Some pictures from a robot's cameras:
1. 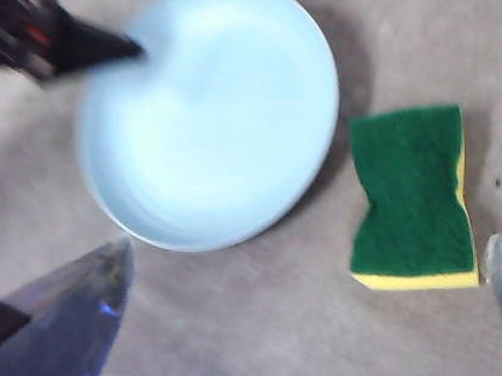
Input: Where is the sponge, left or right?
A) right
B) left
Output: A)
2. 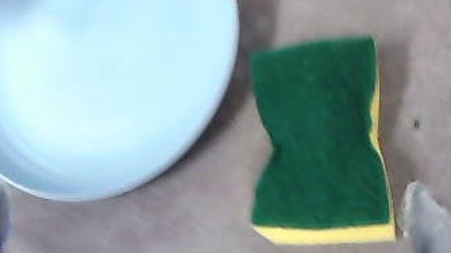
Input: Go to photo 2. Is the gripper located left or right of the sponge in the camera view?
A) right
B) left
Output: B)
